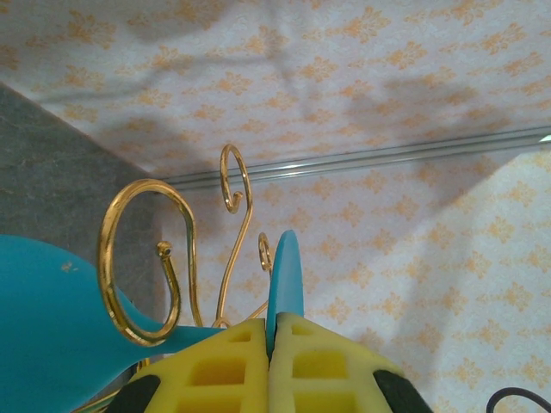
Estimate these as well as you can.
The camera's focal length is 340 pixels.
Question: how far is the bowl at (47, 335) from the spot at (346, 19) in real life
I need it in cm. Tell me briefly.
Answer: roughly 41.4 centimeters

Question: how far is the spot at (318, 240) from the spot at (37, 191) in real life
I need it in cm. Tell me briefly.
Answer: roughly 55.4 centimeters

Question: how far is the spot at (321, 120) from the spot at (151, 295) in real life
I need it in cm. Tell me briefly.
Answer: roughly 52.3 centimeters

Question: how far is the spot at (352, 57) from the spot at (318, 371) in real life
I need it in cm. Tell me briefly.
Answer: roughly 46.5 centimeters

Question: which one is more distant the spot at (37, 191) or the spot at (151, 295)
Answer in a sentence.
Answer: The more distant is the spot at (151, 295).

